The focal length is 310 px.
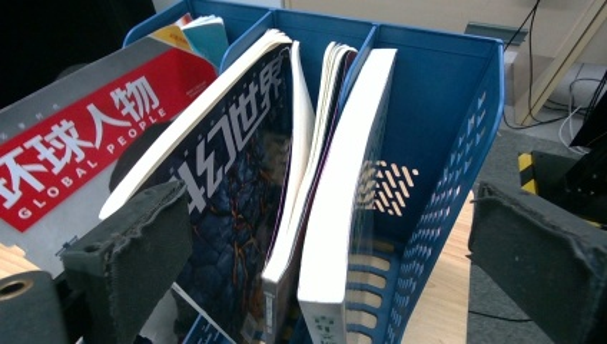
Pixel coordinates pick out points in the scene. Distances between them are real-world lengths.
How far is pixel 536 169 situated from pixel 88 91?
4.781 ft

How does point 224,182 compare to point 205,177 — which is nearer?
point 205,177

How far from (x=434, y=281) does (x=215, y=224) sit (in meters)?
0.289

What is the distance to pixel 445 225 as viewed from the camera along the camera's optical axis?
20.6cm

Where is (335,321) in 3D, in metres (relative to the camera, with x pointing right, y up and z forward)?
(0.013, -0.058, 0.120)

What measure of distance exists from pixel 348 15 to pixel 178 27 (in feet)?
4.402

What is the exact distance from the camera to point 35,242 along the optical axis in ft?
0.669

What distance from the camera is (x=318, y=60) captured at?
261 millimetres

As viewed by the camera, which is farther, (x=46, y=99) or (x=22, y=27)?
(x=22, y=27)

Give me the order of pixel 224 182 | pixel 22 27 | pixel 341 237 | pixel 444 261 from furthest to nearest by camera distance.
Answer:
pixel 22 27, pixel 444 261, pixel 224 182, pixel 341 237

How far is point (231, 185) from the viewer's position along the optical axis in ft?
0.741

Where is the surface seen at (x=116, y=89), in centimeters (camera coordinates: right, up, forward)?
(-13.6, 6.0, 22.6)

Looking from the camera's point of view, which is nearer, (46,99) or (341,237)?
(341,237)

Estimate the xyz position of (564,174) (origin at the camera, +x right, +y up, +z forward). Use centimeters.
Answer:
(100.6, -0.9, 118.1)

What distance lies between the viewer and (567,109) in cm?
145.3

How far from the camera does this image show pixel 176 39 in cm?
24.3

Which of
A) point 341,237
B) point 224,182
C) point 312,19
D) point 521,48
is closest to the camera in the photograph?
point 341,237

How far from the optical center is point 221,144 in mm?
200

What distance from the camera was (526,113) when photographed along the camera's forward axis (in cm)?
136.3

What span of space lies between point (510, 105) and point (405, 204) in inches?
58.62

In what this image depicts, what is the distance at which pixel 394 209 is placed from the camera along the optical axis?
0.369 metres

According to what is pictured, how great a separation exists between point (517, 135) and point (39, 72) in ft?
7.429

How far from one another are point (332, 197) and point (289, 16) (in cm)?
17.2
